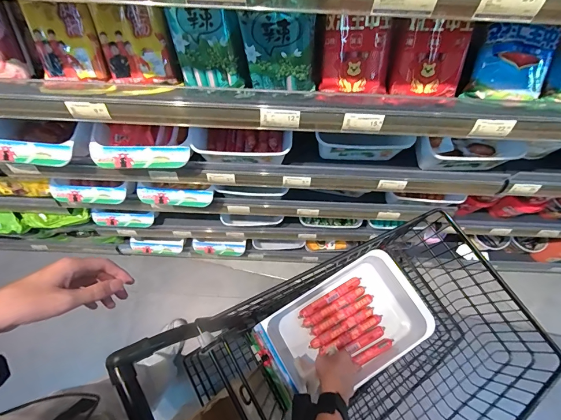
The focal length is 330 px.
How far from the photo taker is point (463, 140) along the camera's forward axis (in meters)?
0.739

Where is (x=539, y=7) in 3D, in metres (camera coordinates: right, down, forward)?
(0.274, -0.215, 0.344)

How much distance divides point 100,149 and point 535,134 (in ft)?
2.750

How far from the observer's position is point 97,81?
0.527 meters

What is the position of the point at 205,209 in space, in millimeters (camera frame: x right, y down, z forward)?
(-229, -1, 1003)

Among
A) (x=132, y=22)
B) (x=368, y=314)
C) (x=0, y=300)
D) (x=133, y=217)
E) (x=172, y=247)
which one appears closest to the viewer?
(x=0, y=300)

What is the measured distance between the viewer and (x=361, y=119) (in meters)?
0.544

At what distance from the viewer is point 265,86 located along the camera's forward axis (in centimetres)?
50.7

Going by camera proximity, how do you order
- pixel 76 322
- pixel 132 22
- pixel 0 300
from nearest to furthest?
pixel 0 300, pixel 132 22, pixel 76 322

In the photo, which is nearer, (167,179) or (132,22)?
(132,22)

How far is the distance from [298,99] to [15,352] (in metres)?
1.766

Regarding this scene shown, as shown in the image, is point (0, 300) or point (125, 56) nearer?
point (0, 300)

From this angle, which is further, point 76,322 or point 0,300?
point 76,322

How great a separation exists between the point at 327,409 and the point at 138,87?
58.7 cm

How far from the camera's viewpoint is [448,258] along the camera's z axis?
1.215m

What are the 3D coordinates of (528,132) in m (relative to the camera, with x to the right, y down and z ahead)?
(0.425, -0.132, 0.557)

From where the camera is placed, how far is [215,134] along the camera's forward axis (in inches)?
29.21

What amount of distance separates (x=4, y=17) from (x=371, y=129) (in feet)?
1.920

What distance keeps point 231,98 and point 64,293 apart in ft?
1.176

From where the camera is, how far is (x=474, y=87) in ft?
1.717

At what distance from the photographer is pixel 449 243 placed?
1.209m

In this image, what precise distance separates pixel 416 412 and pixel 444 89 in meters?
0.680

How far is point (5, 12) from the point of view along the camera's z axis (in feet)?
1.537
